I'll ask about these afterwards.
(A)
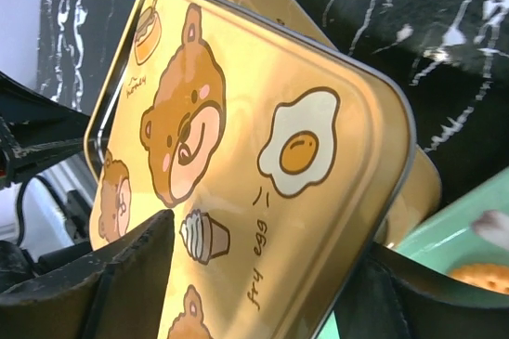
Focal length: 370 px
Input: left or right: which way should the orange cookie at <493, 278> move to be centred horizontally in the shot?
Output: Left
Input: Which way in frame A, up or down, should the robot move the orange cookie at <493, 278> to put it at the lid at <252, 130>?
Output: Up
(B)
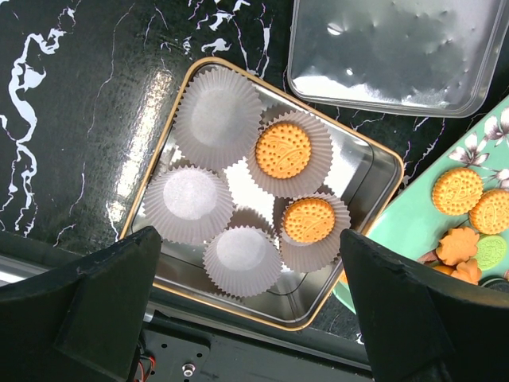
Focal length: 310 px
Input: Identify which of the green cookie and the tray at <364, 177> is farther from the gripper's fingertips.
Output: The green cookie
